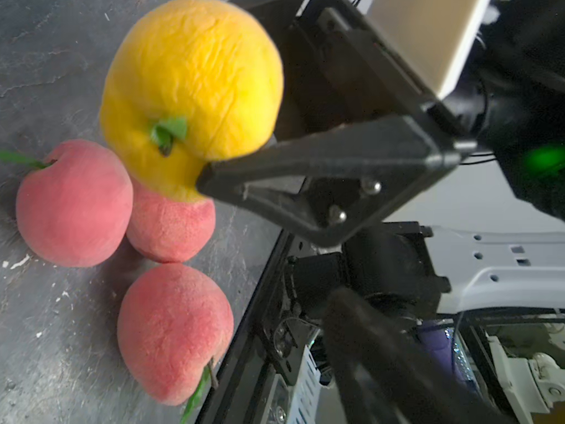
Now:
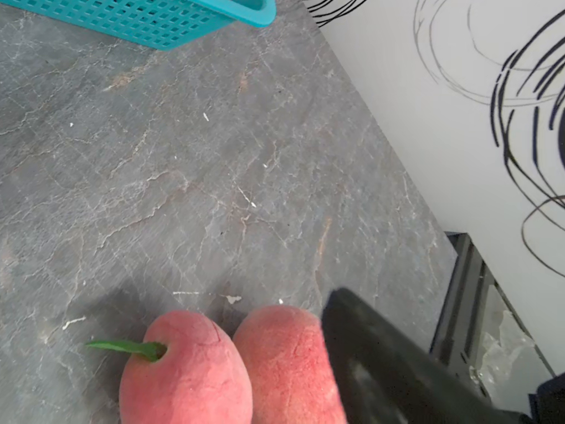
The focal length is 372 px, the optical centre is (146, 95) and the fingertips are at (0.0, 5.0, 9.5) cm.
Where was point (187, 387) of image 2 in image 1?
[76, 171]
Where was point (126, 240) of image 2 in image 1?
[26, 96]
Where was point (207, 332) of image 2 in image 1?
[97, 145]
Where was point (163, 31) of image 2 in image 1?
out of view
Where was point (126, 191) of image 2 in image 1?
[28, 57]
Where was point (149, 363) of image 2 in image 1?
[45, 167]
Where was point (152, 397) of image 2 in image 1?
[45, 185]
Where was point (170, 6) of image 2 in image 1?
out of view
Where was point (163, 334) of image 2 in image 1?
[59, 152]
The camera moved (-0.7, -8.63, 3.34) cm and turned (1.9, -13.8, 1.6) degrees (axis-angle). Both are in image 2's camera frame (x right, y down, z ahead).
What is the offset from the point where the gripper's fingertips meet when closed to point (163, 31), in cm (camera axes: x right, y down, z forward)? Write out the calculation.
Same point in image 1: out of view, so can't triangulate
Depth ≈ 32.7 cm
Right of the camera ≈ 1.5 cm
Down from the camera ≈ -5.2 cm
From the fingertips = (right, down, depth) − fingertips = (1.5, -5.2, 32.7) − (0.0, 5.0, 9.5) = (1.5, -10.2, 23.2) cm
Between the fingers? no
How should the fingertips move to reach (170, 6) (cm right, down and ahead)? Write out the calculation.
Same point in image 1: out of view, so can't triangulate
Depth ≈ 28.5 cm
Right of the camera ≈ 1.9 cm
Down from the camera ≈ -6.4 cm
From the fingertips = (right, down, depth) − fingertips = (1.9, -6.4, 28.5) − (0.0, 5.0, 9.5) = (1.9, -11.4, 19.0) cm
Between the fingers? no
